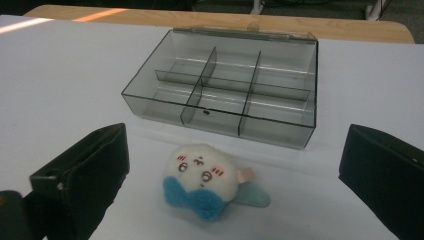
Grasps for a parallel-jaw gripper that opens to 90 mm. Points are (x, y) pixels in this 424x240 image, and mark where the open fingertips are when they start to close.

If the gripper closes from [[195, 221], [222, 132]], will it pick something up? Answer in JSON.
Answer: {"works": false, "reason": "blocked"}

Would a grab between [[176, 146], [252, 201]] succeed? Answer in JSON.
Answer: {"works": true}

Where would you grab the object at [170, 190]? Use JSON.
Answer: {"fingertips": [[183, 227], [224, 150]]}

